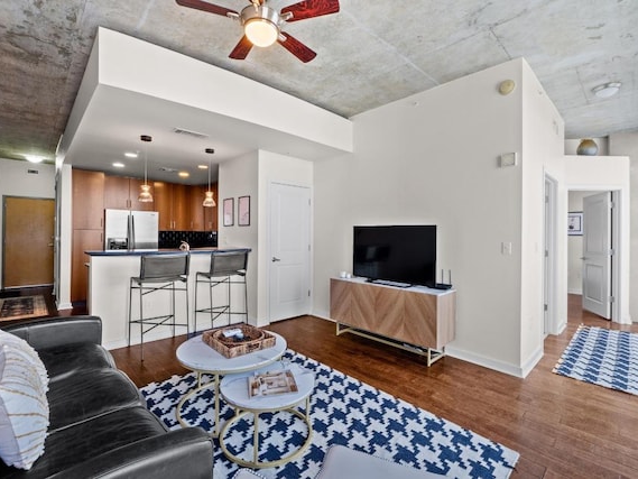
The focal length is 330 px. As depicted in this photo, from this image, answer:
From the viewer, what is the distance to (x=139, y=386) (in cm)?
270

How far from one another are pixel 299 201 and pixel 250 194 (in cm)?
76

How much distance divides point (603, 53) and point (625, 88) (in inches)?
42.5

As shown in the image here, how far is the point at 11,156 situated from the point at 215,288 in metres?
5.97

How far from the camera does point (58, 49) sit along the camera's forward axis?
2.88m

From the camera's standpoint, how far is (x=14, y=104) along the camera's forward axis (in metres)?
4.11

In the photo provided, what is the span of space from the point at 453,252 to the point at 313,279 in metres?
2.30

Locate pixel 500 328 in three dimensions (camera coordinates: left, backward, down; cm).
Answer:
(-174, -316, 85)

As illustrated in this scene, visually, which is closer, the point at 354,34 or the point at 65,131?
the point at 354,34

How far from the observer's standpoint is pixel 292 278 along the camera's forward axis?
4942 millimetres

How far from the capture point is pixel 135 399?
1.68m

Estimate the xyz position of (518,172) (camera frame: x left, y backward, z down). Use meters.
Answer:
(-1.84, -3.05, -0.62)

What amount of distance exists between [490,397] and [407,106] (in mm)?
3130

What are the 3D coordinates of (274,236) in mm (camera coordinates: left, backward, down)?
(646, -4721, -48)

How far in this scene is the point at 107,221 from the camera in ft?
20.1

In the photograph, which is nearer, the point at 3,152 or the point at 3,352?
the point at 3,352

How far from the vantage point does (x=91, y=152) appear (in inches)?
183

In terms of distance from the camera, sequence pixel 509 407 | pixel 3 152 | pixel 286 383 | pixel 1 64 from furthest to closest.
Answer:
pixel 3 152, pixel 1 64, pixel 509 407, pixel 286 383

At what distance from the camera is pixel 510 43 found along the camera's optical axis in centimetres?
285

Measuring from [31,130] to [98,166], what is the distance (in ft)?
3.19

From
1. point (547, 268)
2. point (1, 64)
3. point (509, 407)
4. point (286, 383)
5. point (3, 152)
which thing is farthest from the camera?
point (3, 152)

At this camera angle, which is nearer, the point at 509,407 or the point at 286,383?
the point at 286,383

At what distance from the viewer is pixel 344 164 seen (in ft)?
15.3
